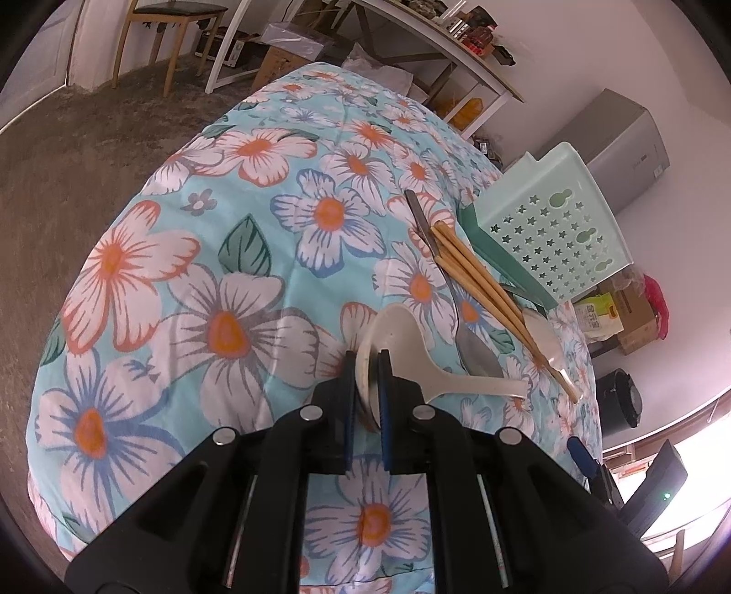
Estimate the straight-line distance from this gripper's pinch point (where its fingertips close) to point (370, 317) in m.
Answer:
0.02

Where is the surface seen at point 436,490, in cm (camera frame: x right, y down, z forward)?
(1.5, 4.3, 4.8)

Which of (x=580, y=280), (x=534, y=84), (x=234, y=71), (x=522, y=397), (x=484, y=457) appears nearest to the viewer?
(x=484, y=457)

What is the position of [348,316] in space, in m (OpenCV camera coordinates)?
(-0.008, 0.012, 0.129)

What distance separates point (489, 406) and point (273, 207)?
171 millimetres

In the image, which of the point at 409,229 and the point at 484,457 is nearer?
the point at 484,457

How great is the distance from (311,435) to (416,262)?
13.0 centimetres

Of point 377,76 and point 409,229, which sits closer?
point 409,229

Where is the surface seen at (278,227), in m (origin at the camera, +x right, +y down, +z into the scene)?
(-0.042, -0.030, 0.128)

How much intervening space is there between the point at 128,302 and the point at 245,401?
0.06m

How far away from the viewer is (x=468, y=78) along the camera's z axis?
1.56m

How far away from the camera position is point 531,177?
201 millimetres

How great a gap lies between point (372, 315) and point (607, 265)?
30.0cm

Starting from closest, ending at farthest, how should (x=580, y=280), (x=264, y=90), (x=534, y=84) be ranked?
(x=264, y=90), (x=580, y=280), (x=534, y=84)

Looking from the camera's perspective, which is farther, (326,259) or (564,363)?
(564,363)

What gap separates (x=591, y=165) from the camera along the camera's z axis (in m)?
1.35

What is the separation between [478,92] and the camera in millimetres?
1634

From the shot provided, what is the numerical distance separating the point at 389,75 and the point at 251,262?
5.217 ft

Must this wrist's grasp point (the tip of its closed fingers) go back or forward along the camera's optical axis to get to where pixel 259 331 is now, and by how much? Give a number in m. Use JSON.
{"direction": "back", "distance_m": 0.029}

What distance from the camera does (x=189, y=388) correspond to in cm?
7.8

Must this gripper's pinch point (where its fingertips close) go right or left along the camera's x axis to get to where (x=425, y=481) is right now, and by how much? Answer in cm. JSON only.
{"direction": "right", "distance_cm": 2.7}

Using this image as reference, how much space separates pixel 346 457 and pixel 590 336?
169.1cm

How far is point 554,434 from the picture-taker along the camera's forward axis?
189mm

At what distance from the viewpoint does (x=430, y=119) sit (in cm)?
37.4

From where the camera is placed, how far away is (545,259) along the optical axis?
10.21 inches

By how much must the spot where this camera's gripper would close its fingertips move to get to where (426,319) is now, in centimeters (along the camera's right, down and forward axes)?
(3.4, -1.8, 2.7)

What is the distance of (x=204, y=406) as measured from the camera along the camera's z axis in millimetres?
78
